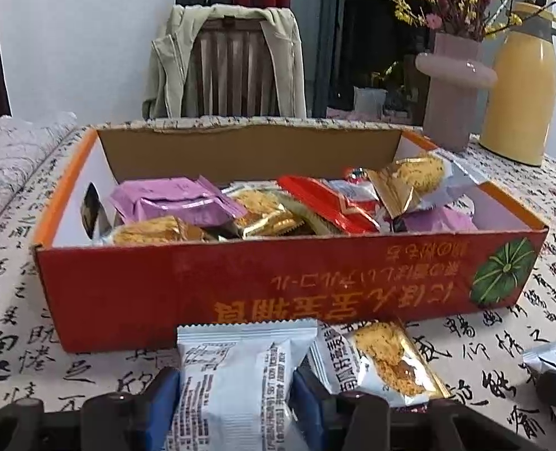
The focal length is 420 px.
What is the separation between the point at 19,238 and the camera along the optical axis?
315 millimetres

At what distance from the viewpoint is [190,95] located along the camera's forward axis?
1387mm

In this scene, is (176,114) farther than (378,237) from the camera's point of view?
Yes

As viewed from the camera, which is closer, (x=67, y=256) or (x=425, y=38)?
(x=67, y=256)

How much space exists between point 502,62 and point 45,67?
1692 millimetres

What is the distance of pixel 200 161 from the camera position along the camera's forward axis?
0.41 m

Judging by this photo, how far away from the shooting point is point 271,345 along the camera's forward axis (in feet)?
0.47

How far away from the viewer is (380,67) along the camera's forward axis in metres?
3.46

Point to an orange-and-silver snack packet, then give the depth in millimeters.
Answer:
(389, 364), 210 millimeters

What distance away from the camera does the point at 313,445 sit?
0.10 metres

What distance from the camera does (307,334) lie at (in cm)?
15.1

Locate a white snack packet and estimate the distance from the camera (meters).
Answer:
(239, 395), 0.125 meters

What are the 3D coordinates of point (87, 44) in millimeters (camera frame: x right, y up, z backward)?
(-822, 839, -1612)

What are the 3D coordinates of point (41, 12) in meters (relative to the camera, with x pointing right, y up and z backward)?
(-0.950, 0.935, -1.382)

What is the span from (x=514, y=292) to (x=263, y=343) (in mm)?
233

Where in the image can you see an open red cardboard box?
(244,289)

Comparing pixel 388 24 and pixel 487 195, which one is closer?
pixel 487 195

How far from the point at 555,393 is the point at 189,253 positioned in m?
0.21

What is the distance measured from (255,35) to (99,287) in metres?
1.37

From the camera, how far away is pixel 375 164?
1.503 ft
